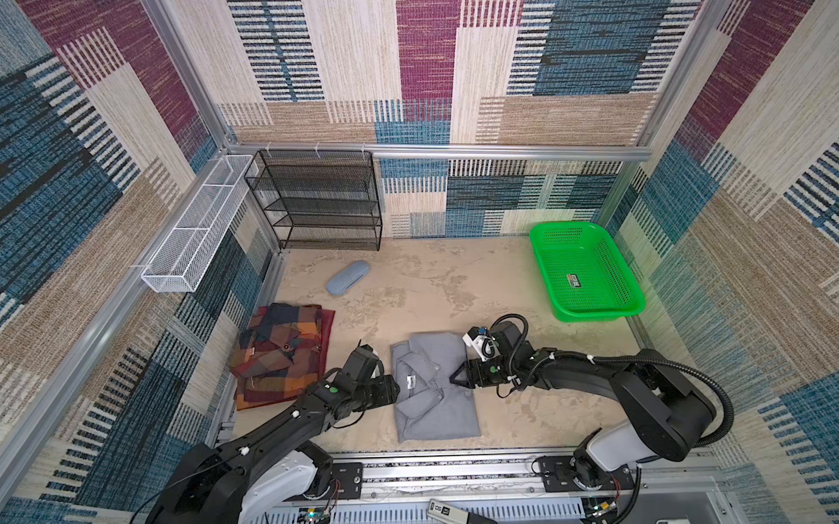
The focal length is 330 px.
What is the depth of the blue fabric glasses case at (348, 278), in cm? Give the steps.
Real span ≈ 17.6 cm
Edge pixels: (328, 294), (367, 262)
Span in pixels = √((367 − 328)² + (294 − 262)²) = 50 px
Depth = focal length × real span / span in pixels = 330 × 17.6 / 50 = 116.2 cm
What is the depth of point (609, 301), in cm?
105.3
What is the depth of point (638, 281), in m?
1.035
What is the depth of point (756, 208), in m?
0.658
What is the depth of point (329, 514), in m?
0.717
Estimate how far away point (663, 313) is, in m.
0.929
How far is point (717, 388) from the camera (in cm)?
42.5
